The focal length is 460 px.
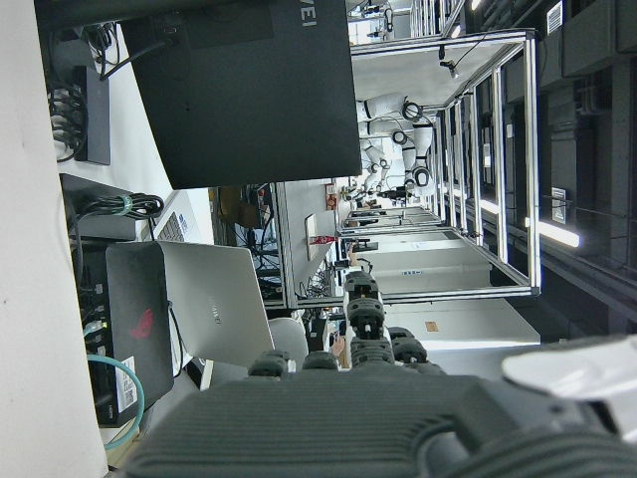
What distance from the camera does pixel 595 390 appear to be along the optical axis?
0.257ft

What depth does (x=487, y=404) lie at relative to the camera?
0.244 feet

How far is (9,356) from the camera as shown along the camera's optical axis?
0.446 metres

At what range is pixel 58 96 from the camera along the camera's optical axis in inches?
24.99

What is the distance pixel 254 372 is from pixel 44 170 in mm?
460

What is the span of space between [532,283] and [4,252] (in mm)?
2012

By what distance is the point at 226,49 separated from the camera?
2.098ft

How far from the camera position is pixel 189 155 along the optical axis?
0.729 meters

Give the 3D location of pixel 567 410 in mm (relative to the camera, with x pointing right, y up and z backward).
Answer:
(39, -27, -73)

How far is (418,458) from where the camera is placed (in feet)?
0.244

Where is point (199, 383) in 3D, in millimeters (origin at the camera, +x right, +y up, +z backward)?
(-276, -325, -1059)

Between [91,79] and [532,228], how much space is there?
1.940m

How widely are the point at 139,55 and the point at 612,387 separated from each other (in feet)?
2.332

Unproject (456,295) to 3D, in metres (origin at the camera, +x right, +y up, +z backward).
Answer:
(0.640, -0.248, -2.167)

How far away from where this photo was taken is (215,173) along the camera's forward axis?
2.420 feet

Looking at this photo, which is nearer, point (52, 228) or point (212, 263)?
point (52, 228)

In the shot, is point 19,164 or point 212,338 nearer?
point 19,164

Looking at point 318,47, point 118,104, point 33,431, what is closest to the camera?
point 33,431

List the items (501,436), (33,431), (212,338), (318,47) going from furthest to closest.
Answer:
(212,338) > (318,47) > (33,431) > (501,436)

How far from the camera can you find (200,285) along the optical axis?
0.882 m

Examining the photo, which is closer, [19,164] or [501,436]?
[501,436]

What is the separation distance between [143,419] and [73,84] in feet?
1.837

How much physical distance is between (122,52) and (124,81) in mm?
47
